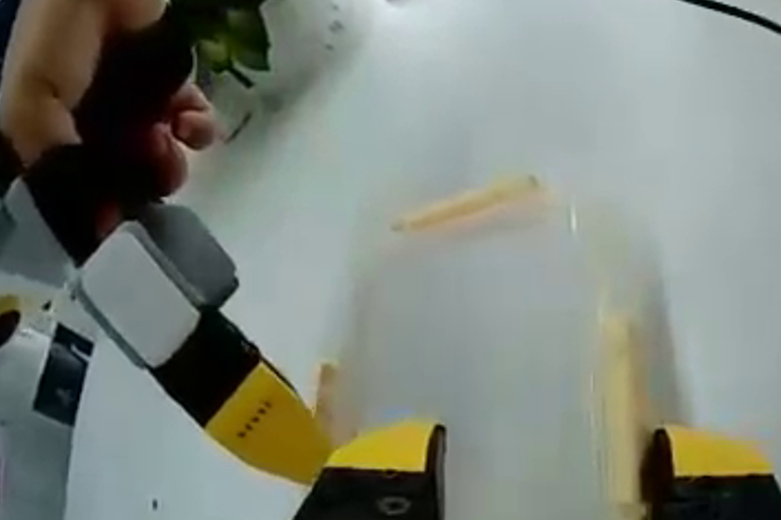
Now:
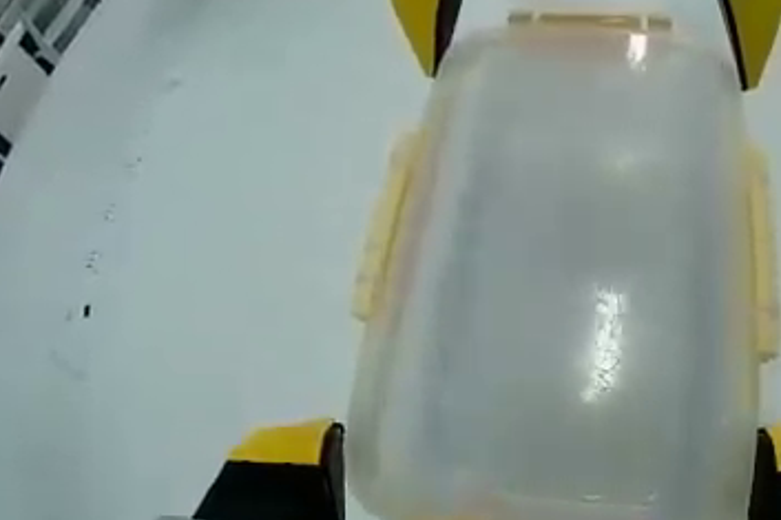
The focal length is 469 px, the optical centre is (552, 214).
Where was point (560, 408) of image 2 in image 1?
out of view
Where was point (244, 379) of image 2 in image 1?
out of view
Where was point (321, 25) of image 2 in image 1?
[268, 259]
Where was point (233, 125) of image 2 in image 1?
hidden
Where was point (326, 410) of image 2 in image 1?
out of view
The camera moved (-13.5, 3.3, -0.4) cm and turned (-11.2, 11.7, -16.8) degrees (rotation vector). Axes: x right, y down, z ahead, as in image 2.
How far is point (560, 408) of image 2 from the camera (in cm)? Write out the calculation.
In image 1: out of view, so can't triangulate
Depth by eye ≈ 14.1 cm
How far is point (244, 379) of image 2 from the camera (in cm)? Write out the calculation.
In image 1: out of view, so can't triangulate
Depth by eye ≈ 18.5 cm
